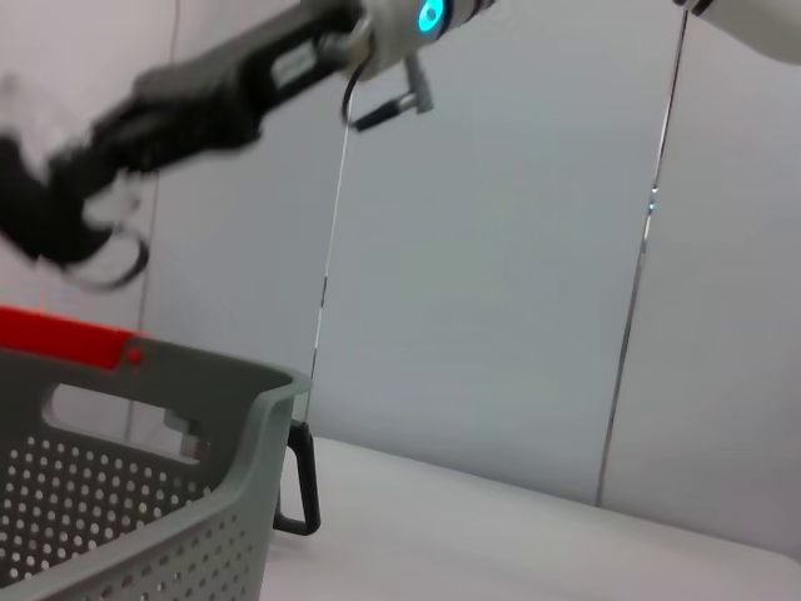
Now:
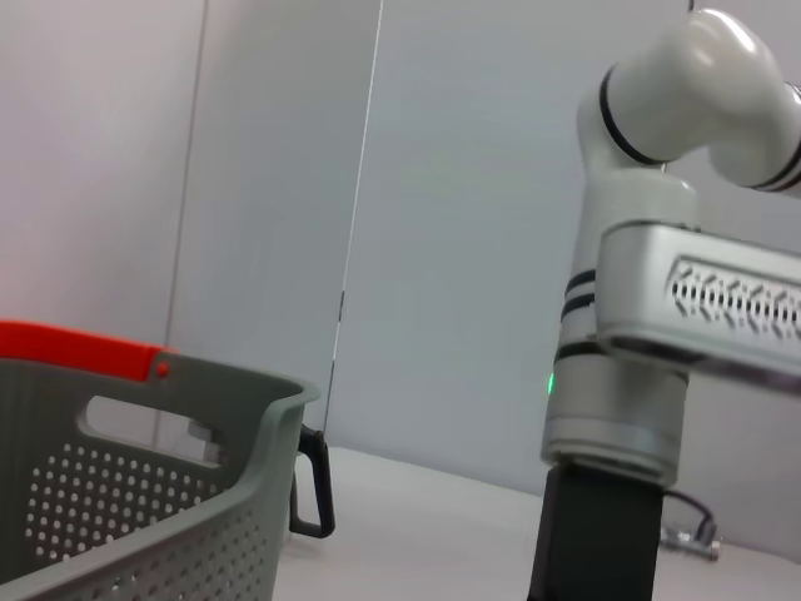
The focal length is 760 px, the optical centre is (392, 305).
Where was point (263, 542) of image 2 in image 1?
[249, 549]
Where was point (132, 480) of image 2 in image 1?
[102, 476]
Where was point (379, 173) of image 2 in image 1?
[366, 152]
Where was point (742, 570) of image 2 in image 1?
[740, 565]
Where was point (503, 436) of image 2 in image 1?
[493, 426]
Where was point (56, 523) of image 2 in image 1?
[20, 523]
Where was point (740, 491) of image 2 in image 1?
[736, 483]
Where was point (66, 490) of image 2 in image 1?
[31, 486]
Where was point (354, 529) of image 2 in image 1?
[341, 524]
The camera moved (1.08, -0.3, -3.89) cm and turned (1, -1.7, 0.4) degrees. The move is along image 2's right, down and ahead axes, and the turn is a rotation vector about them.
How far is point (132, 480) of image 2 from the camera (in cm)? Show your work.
Same point in image 1: (102, 476)
Lens distortion: small
Corrected for the turn = (102, 476) rotated by (-1, 1.7, -0.4) degrees = (128, 490)
Parallax in y = 490 - 480 = 10 px
Pixels from centre = 490 - 305 = 185 px
Depth = (focal length * move down - pixels from centre * move ahead) / parallax = (760 * (-0.3) - 185 * (-3.89)) / 10 = (-228 - (-719.65)) / 10 = 491.65 / 10 = 49.2 cm
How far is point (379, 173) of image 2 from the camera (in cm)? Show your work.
Same point in image 1: (366, 152)
Lens distortion: small
Corrected for the turn = (366, 152) rotated by (-1, 1.7, -0.4) degrees = (388, 166)
Parallax in x = 388 - 379 = 9 px, too small to triangulate
Estimated depth ≈ 103.3 cm
